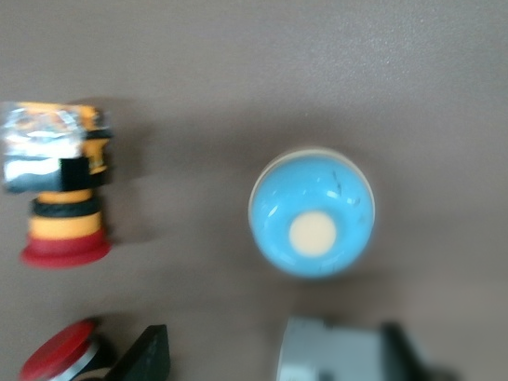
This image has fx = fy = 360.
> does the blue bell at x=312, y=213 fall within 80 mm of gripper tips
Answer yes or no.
yes
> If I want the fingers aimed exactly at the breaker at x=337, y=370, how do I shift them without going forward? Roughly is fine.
right 30 mm, then down 24 mm
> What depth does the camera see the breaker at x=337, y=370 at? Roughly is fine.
173 mm
